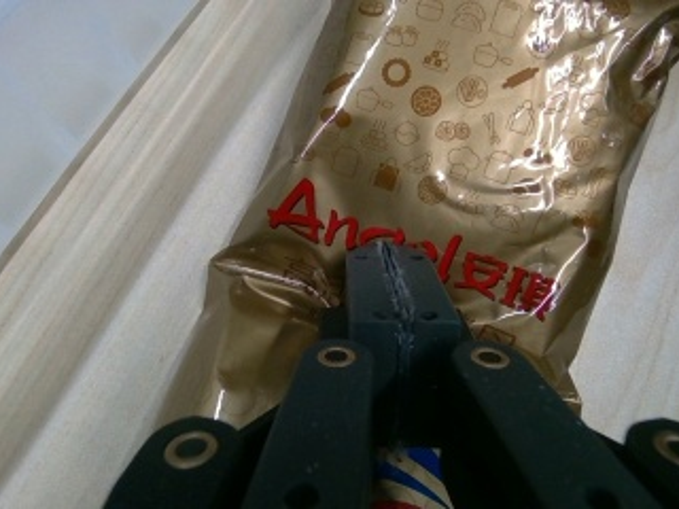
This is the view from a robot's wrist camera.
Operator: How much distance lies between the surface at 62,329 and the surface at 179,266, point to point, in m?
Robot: 0.031 m
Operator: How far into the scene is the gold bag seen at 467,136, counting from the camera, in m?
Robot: Depth: 0.089 m.
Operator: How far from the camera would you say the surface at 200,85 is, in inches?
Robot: Around 5.4 in.
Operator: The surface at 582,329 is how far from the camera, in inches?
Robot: I'd say 3.7 in.
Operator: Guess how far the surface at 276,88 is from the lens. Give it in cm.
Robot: 13.8 cm or so.
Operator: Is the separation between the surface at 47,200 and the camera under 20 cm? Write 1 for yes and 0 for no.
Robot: 1
